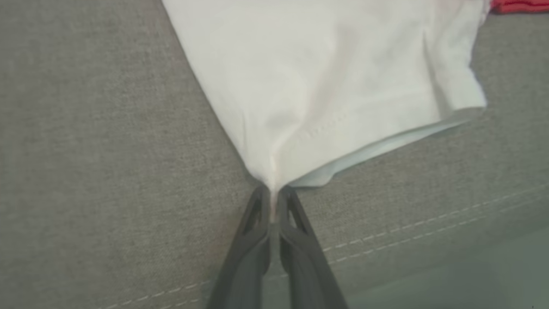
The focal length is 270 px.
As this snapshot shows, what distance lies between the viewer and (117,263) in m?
0.093

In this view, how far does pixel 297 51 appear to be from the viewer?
114mm

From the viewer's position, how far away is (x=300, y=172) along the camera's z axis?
10.6cm

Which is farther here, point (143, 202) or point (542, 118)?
point (542, 118)

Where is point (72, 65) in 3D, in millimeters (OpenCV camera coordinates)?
(-74, -33, 99)

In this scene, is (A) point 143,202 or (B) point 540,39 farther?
(B) point 540,39

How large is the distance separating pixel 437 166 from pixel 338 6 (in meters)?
0.082

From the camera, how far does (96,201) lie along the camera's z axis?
94mm

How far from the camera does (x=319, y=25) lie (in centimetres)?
11.6

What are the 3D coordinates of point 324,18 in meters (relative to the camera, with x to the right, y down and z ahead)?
(0.021, -0.058, 0.116)

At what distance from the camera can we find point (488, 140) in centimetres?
12.3

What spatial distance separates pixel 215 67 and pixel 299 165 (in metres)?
0.050

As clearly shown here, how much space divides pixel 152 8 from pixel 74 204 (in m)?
0.080

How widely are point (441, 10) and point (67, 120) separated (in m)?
0.161

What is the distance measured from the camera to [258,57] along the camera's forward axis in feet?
0.360

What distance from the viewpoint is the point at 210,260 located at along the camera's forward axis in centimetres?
9.9

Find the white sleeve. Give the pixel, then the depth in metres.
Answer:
(324, 64), 0.115 metres

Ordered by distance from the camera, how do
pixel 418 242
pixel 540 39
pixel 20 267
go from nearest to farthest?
1. pixel 20 267
2. pixel 418 242
3. pixel 540 39
